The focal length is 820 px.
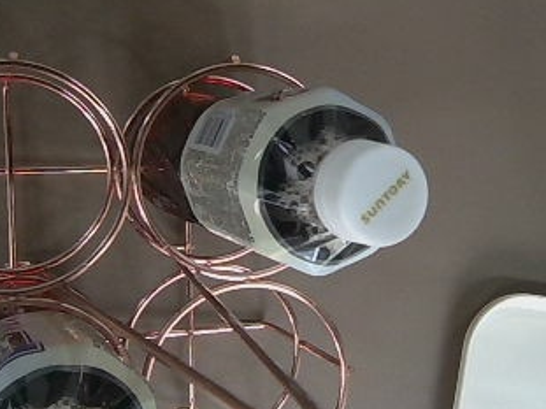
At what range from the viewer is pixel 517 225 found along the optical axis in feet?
1.59

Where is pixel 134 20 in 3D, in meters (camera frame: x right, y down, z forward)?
(-0.072, -0.096, 0.427)

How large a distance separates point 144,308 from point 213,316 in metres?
0.04

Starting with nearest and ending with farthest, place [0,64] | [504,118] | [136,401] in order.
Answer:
[136,401] → [0,64] → [504,118]

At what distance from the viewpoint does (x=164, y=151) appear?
36.8 cm

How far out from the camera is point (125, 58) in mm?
427

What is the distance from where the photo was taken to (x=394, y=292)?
0.47 m

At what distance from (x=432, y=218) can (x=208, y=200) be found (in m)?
0.21

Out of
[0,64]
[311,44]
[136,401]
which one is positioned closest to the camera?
[136,401]

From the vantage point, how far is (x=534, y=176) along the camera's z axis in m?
0.48

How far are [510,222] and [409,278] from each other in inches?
2.78

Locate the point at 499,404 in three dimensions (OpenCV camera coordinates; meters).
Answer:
(0.136, 0.120, 0.488)

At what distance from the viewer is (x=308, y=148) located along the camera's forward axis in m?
0.26

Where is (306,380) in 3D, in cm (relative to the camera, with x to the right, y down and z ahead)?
(1.9, 9.9, 46.2)

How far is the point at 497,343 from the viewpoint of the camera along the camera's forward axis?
0.48 metres

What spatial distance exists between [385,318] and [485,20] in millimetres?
183

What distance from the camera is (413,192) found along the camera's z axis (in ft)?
0.77

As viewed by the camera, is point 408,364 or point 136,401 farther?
point 408,364

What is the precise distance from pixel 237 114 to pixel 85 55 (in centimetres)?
16.3

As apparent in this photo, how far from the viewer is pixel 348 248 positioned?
256 millimetres

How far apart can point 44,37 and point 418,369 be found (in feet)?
0.91

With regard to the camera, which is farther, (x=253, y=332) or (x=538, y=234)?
(x=538, y=234)

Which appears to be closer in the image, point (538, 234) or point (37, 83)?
point (37, 83)
